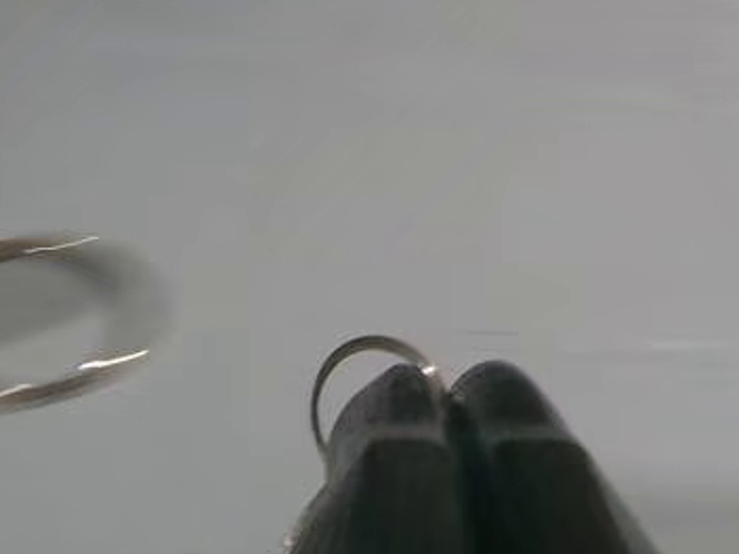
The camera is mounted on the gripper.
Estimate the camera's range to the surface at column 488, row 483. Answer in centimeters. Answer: 7.0 cm.
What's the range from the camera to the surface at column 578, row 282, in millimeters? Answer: 180 mm.
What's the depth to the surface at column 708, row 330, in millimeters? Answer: 173 mm.
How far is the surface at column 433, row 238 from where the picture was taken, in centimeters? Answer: 18.7 cm.
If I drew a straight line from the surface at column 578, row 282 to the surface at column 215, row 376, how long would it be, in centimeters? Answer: 8.0 cm.
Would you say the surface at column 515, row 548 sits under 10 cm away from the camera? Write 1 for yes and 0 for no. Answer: 1
